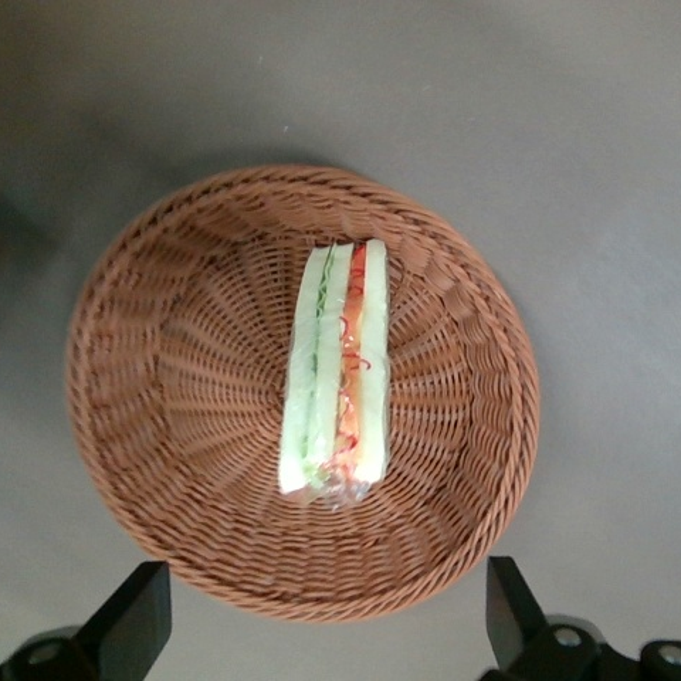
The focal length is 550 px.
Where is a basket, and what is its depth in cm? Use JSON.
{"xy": [161, 369], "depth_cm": 37.5}
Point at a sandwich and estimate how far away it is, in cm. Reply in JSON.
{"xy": [334, 372], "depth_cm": 27.5}
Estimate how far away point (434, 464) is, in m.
0.376
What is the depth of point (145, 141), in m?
0.351
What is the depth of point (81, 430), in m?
0.347
